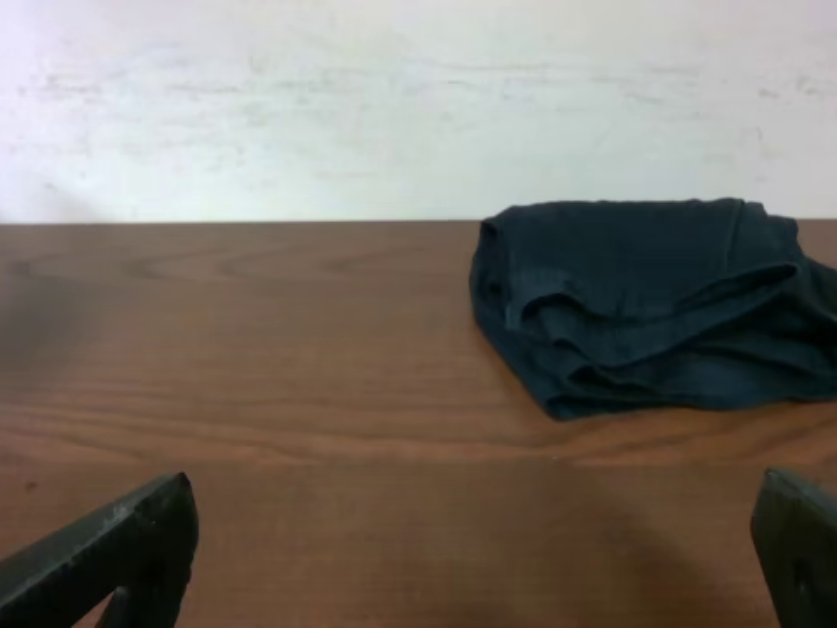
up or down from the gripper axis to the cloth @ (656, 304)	down
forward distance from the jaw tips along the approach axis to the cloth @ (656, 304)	29.2 centimetres
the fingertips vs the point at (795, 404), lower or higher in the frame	lower
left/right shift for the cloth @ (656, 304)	12.8 centimetres to the right
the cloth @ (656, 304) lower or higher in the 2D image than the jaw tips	higher
